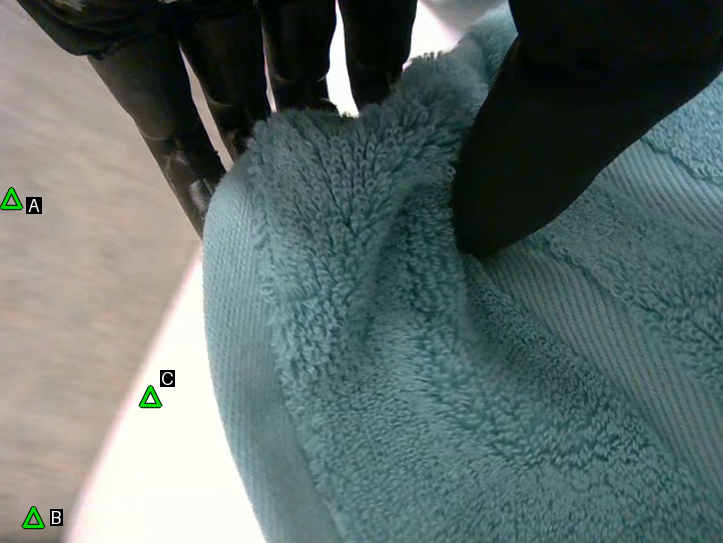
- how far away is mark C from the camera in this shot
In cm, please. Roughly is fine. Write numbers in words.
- fifty-three centimetres
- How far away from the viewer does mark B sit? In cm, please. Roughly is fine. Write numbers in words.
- fifty-four centimetres
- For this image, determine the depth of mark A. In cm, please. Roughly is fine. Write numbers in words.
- forty-nine centimetres
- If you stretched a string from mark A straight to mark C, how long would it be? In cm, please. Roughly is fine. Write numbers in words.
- twenty-seven centimetres
